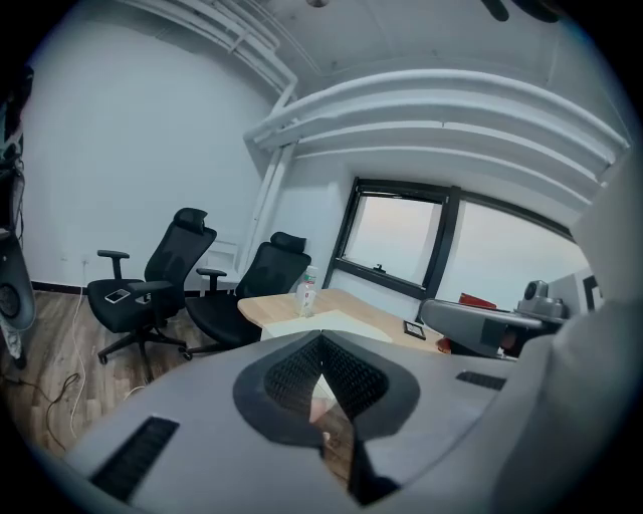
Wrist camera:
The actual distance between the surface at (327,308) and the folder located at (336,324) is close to 26.2 cm.
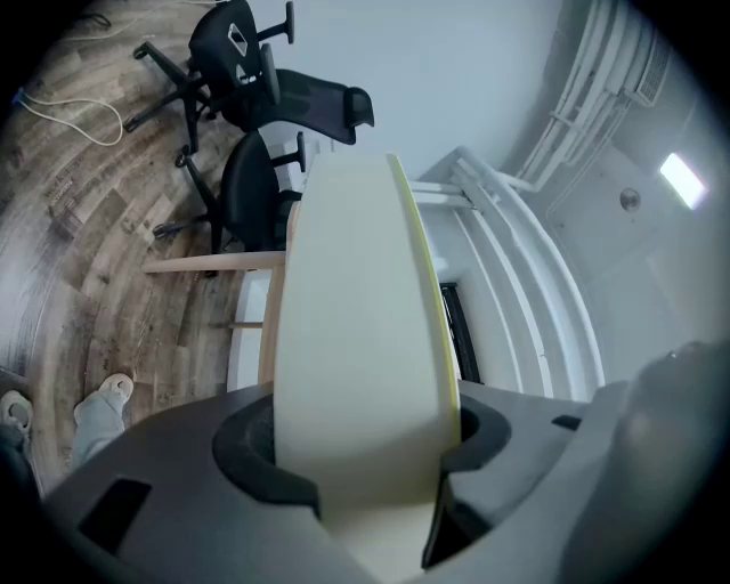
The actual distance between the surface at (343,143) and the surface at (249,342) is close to 137.1 cm.
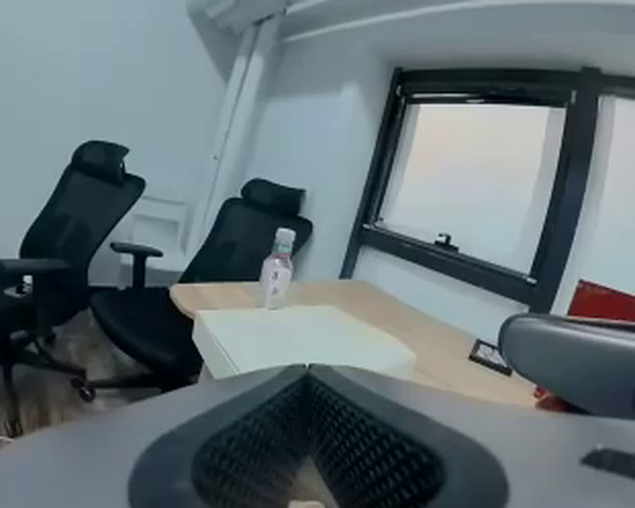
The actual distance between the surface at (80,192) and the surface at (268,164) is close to 100.9 cm.
